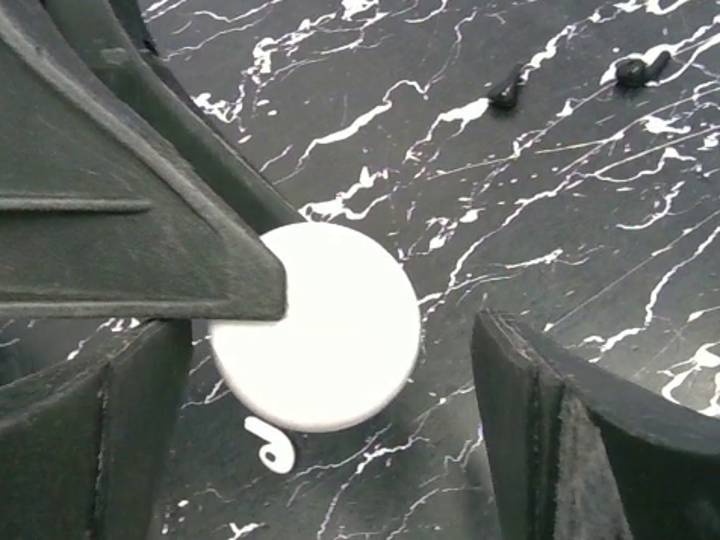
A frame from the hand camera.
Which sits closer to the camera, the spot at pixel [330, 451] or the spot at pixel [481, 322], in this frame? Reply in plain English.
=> the spot at pixel [481, 322]
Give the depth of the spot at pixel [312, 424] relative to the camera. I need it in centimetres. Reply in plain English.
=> Maybe 13.7 centimetres.
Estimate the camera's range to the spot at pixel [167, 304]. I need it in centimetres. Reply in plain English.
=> The spot at pixel [167, 304] sits about 12.7 centimetres away.
